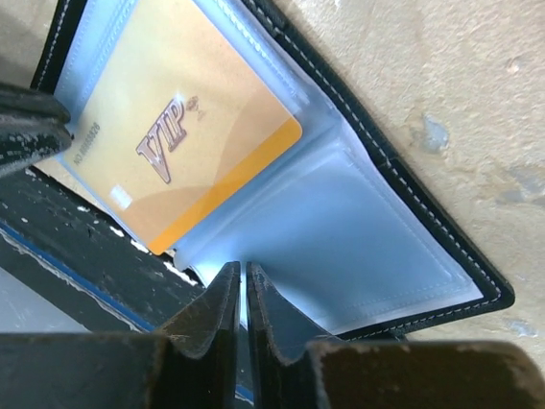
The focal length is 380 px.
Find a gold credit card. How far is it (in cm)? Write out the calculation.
Position in the image: (181, 123)
Endpoints: (109, 59), (229, 196)
Apparent size = √((229 − 109)² + (196 − 59)²) = 182 px
True size ≈ 5.4 cm
Depth = focal length × true size / apparent size = 380 × 5.4 / 182 = 11.3 cm
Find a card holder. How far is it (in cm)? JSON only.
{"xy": [343, 228], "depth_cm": 11.5}
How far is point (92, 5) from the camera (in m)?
0.106
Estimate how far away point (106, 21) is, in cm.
10.6
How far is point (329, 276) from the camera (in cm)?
12.9
